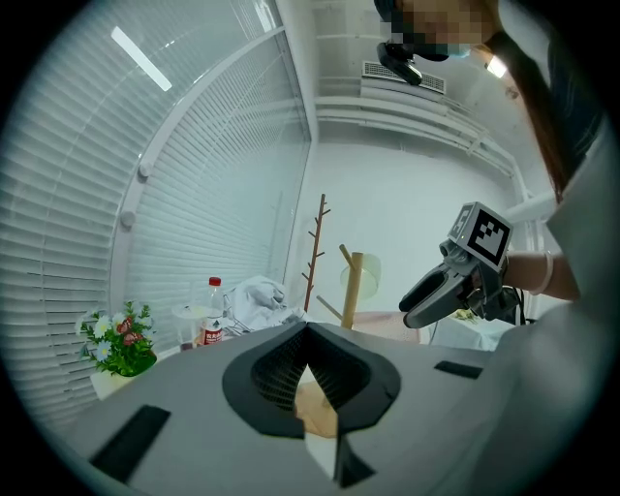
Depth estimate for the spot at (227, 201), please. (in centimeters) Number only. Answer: 48.0
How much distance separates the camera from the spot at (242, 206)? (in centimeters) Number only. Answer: 57.2
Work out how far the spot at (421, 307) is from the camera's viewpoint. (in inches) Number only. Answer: 5.9
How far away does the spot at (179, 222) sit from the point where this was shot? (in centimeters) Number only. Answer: 31.3
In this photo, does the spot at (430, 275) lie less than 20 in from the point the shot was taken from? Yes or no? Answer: yes
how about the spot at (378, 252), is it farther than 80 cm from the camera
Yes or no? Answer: yes
